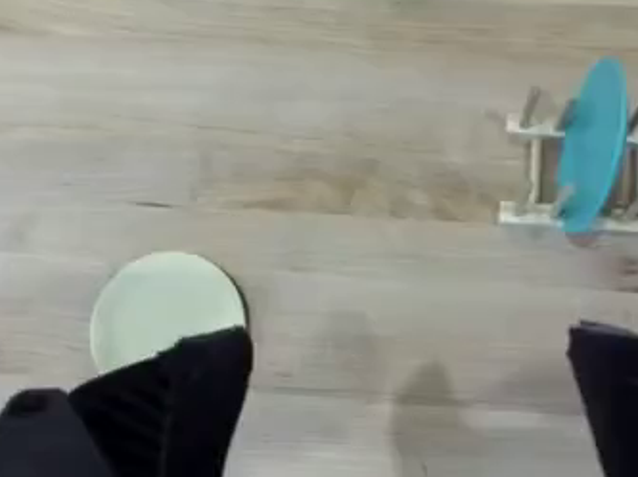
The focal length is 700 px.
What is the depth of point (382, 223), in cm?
52.6
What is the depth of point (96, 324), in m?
0.522
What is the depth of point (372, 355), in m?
0.509
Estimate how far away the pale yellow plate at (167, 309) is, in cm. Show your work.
Real size ≈ 11.1 cm
Edges: (88, 326), (230, 279)
Size in the image = sqrt((230 - 88)^2 + (326 - 279)^2) = 150 px
Depth = focal length * real size / size in the image = 700 * 11.1 / 150 = 51.8 cm
